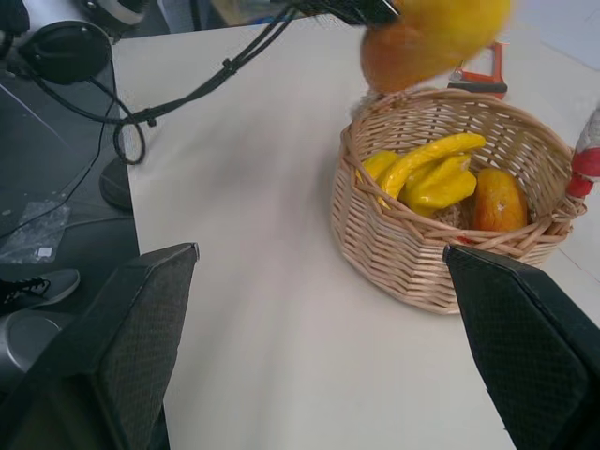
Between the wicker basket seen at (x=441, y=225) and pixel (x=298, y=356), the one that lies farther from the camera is pixel (x=298, y=356).
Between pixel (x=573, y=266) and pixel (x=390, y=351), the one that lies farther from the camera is pixel (x=573, y=266).
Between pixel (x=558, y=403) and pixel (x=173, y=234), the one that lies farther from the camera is pixel (x=173, y=234).
